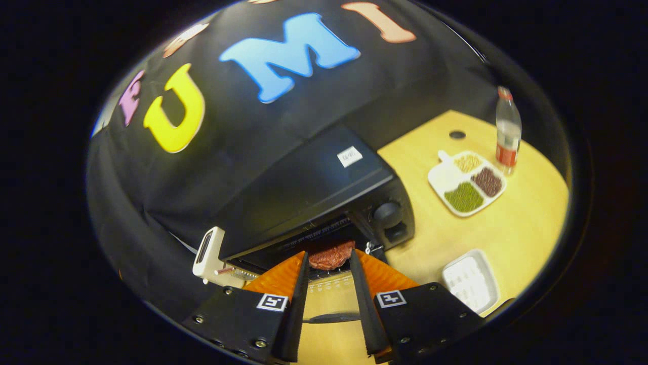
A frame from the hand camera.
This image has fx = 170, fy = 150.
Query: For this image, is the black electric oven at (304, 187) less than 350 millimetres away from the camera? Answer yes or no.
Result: yes
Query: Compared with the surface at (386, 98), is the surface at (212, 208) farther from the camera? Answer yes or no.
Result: yes
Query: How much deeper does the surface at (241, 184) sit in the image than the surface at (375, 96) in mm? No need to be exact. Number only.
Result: 97
